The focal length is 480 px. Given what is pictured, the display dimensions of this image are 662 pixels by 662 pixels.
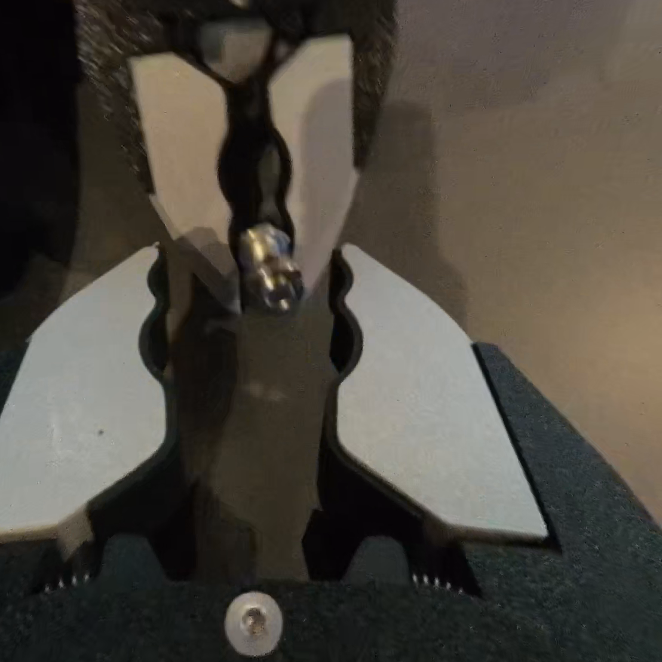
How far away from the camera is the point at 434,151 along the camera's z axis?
219 millimetres

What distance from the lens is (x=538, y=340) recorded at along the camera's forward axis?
20.1cm

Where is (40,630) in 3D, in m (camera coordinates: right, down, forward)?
(-0.029, 0.029, 0.046)

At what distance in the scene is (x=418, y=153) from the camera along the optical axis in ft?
0.71

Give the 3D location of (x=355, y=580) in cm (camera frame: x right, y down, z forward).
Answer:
(0.2, 2.8, 5.9)

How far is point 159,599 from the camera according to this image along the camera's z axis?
0.165ft

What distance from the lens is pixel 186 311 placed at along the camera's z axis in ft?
0.62

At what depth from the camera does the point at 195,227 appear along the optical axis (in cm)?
15.5

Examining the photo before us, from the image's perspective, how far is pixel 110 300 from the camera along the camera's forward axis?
9.6cm

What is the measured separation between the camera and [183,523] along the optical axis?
0.558 ft

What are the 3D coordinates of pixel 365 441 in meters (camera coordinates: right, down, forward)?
(0.004, 0.016, 0.075)

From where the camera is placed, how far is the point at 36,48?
0.634 ft
